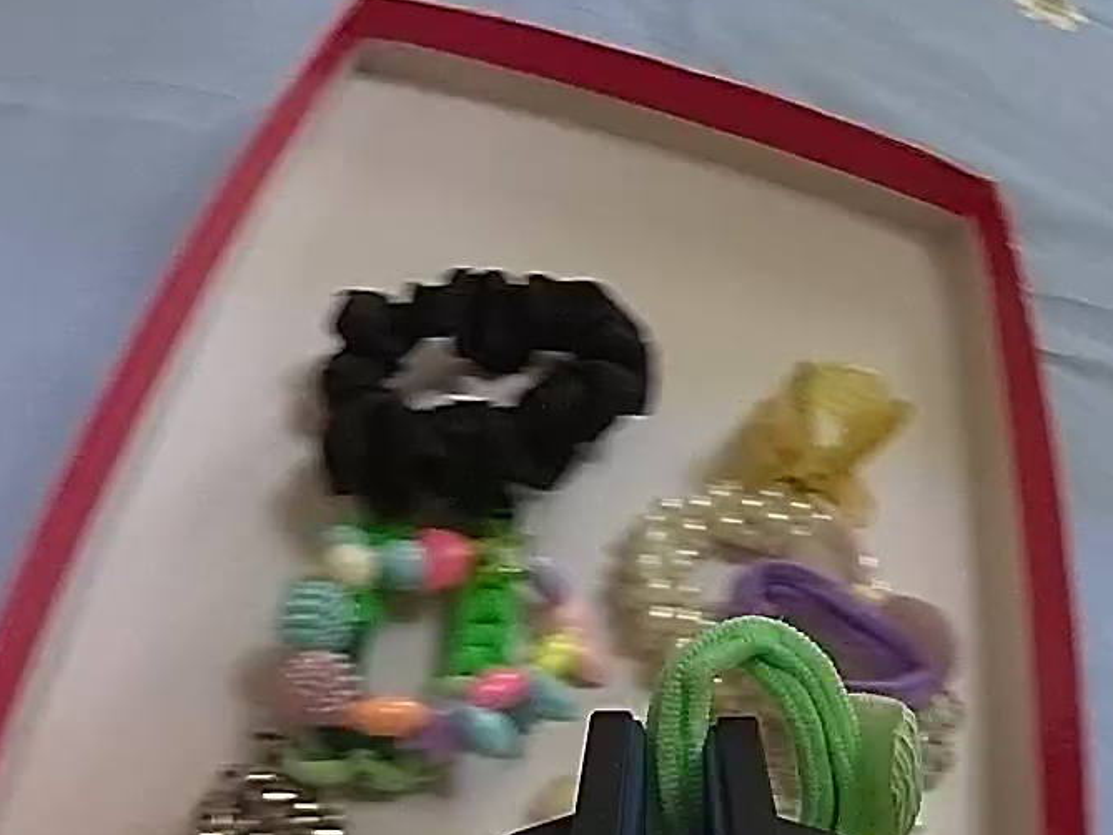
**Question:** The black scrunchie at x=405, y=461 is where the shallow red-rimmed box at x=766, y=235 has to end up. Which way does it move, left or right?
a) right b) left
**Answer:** b) left

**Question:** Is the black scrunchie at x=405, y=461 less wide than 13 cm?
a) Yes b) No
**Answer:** a) Yes

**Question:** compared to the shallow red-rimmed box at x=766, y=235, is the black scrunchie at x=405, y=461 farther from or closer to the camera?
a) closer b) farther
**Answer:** a) closer

